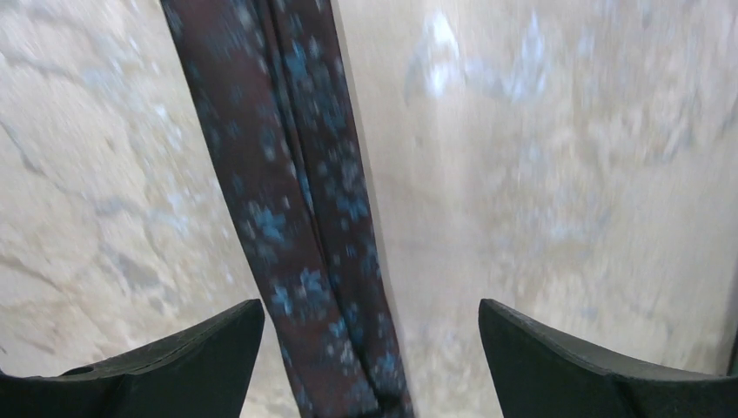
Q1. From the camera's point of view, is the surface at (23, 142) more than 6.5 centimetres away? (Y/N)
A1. Y

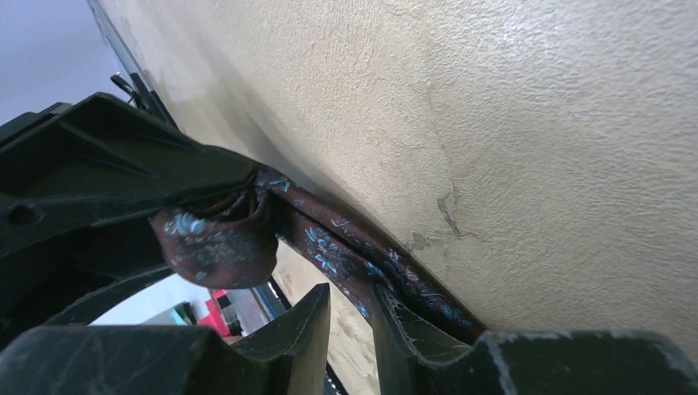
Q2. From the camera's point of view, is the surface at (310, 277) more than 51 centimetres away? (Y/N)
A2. N

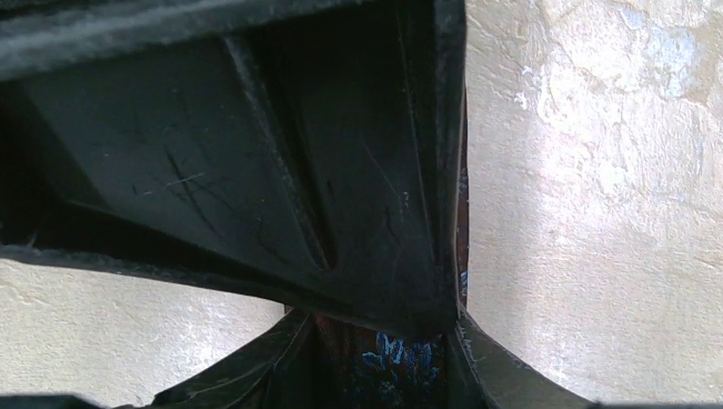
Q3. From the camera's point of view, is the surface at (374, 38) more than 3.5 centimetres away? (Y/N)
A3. Y

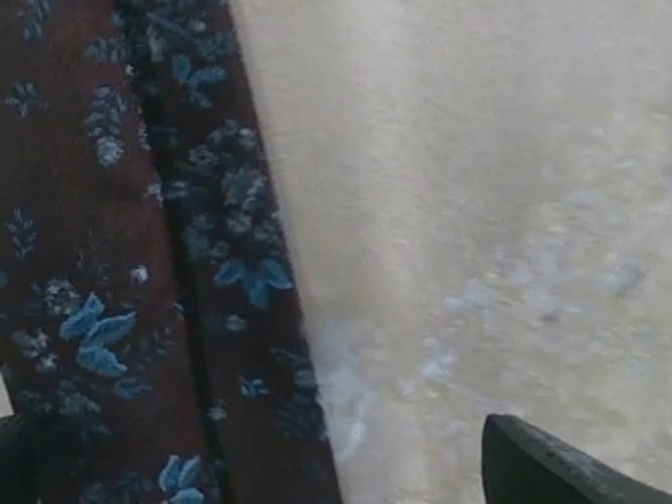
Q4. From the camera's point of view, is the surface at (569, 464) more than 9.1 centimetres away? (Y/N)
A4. Y

